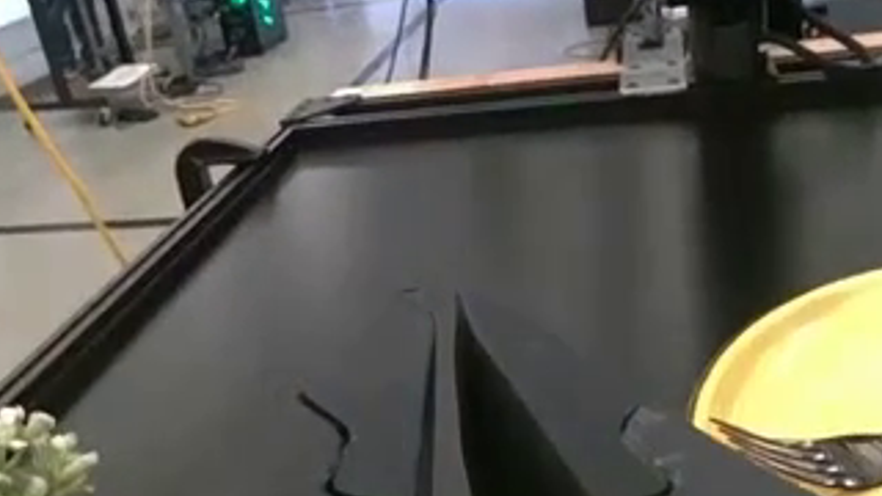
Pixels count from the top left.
How far in front of the end effector tip, along its axis, is the yellow plate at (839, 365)?
(A) 338 millimeters
(B) 904 millimeters
(C) 553 millimeters
(D) 206 millimeters
D

I want to touch the fork. How should I move, in my own frame?
(A) 157 millimeters right, then 142 millimeters up, then 158 millimeters forward
(B) 157 millimeters left, then 142 millimeters up, then 158 millimeters forward
(C) 157 millimeters left, then 142 millimeters down, then 158 millimeters forward
(D) 157 millimeters right, then 142 millimeters down, then 158 millimeters forward
D

With depth held fixed, what translation aligns the gripper with the yellow plate?
(A) 175 millimeters right, then 134 millimeters down
(B) 175 millimeters right, then 134 millimeters up
(C) 175 millimeters left, then 134 millimeters down
(D) 175 millimeters left, then 134 millimeters up
A

